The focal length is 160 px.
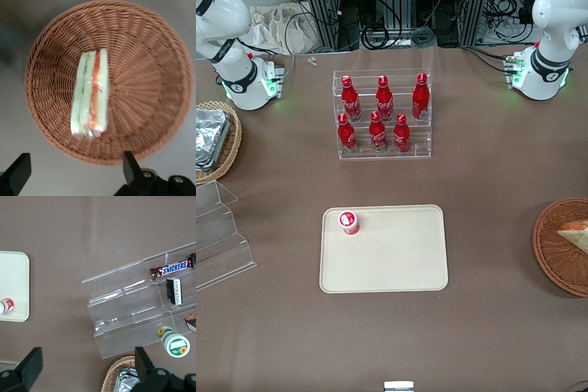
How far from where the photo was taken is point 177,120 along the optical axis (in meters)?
0.276

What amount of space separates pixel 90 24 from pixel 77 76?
0.095m

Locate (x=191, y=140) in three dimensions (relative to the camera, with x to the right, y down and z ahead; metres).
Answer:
(0.202, 0.092, 0.337)

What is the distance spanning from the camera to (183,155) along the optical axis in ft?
1.135

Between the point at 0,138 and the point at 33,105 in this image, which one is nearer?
the point at 33,105

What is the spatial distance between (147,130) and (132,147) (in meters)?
0.044

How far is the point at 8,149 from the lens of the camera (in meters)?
0.386

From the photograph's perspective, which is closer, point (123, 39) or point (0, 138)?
point (123, 39)

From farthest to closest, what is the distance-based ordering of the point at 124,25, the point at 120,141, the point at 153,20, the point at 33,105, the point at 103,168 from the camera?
the point at 103,168 → the point at 120,141 → the point at 33,105 → the point at 124,25 → the point at 153,20

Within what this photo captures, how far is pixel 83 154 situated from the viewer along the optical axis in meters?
0.307

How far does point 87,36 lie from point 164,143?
0.798 ft

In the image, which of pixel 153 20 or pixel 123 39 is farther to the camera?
pixel 123 39

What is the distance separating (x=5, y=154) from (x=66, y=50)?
0.298m

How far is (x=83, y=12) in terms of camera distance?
256 mm

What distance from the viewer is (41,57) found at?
11.19 inches

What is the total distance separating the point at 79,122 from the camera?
0.797 feet

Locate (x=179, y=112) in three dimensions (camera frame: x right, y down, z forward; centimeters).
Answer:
(14.4, 2.5, 27.5)

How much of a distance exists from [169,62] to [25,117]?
12.68 inches

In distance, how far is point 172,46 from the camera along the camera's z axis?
0.858 feet

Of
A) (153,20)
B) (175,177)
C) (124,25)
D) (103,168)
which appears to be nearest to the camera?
(175,177)

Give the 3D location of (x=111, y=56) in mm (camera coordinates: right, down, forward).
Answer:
(26, -81, 306)

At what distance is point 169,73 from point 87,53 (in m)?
0.155

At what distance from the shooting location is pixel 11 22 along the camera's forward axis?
0.320 metres
